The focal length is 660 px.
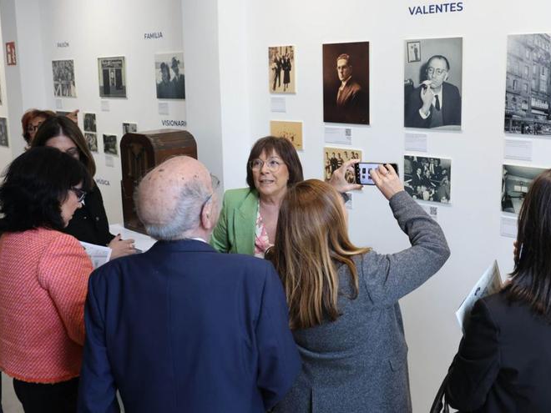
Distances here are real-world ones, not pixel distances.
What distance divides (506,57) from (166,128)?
3.52 metres

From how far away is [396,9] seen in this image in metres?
3.94

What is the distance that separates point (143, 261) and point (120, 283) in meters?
0.10

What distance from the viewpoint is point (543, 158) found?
329 centimetres

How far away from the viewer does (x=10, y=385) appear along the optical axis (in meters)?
5.24

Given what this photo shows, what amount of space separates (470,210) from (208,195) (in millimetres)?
2111

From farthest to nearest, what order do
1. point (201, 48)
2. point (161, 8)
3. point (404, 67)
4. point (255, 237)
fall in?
point (161, 8) > point (201, 48) > point (404, 67) > point (255, 237)

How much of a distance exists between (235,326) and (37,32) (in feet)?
23.3

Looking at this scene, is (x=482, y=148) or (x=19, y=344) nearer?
(x=19, y=344)

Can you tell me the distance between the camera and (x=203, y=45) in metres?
5.05

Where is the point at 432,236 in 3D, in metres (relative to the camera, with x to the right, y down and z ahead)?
(0.53, 0.10, 2.21)

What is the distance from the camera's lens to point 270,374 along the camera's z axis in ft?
6.68

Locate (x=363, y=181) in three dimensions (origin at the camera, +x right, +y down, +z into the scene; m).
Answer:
(0.38, -0.11, 2.86)

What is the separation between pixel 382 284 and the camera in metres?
2.11

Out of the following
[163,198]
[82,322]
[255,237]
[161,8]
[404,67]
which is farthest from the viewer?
[161,8]

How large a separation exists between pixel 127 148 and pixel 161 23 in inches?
58.6

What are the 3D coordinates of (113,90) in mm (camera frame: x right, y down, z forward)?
(-1661, -1196, 6908)

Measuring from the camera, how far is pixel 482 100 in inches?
139

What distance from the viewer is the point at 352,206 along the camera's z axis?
14.7 ft

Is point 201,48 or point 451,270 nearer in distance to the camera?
point 451,270

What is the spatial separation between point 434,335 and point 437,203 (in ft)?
2.72

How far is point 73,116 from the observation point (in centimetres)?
577

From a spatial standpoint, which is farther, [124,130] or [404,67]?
[124,130]
